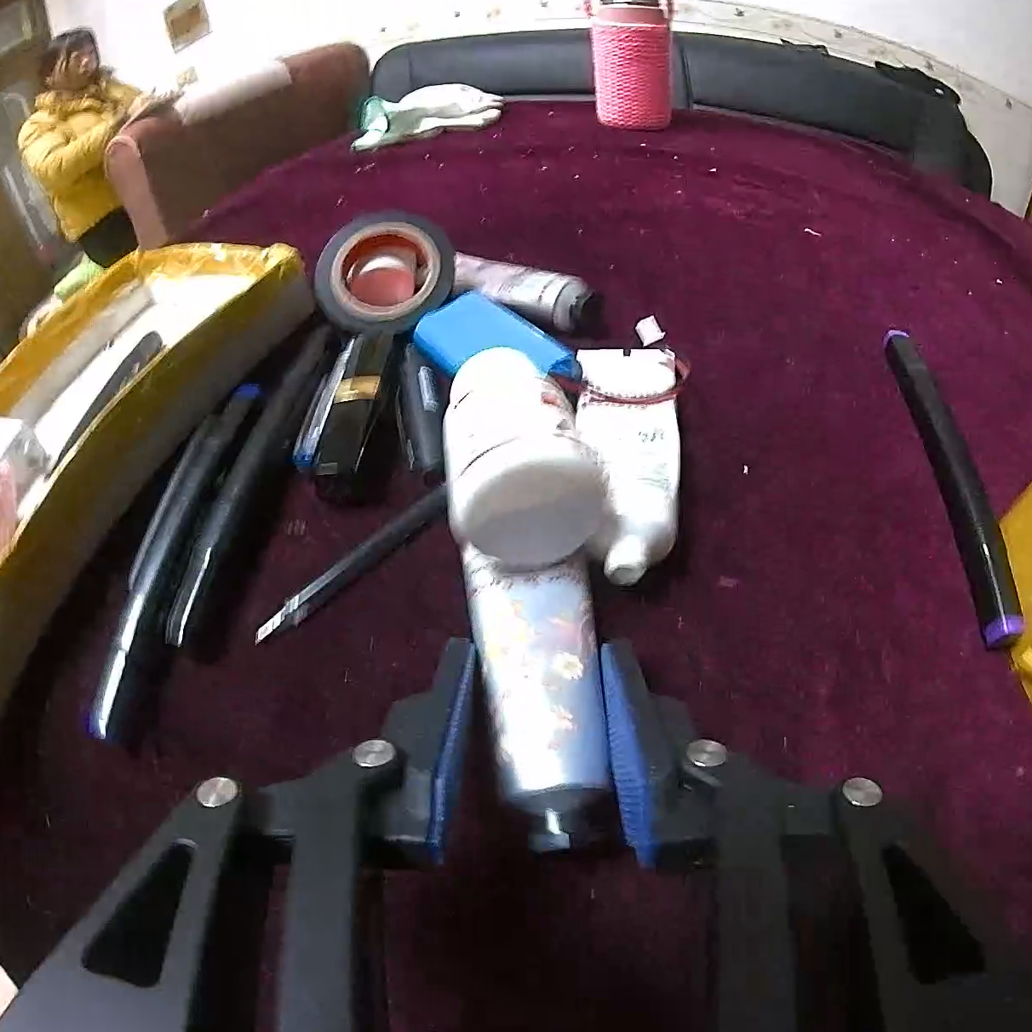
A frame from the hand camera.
In terms of distance to the camera, between the white bottle @ 524,485 and the black tape roll the larger belongs to the black tape roll.
The real width of the white bottle @ 524,485 is roughly 4 centimetres.
